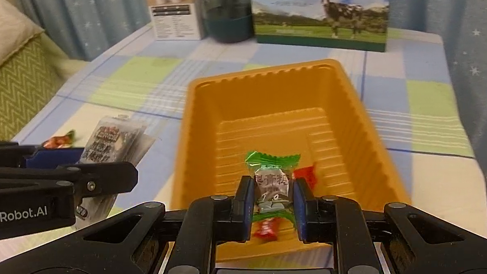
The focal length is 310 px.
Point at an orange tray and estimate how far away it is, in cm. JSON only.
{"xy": [306, 109], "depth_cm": 45.2}
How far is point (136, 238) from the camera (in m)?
0.068
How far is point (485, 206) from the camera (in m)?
0.287
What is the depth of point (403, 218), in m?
0.080
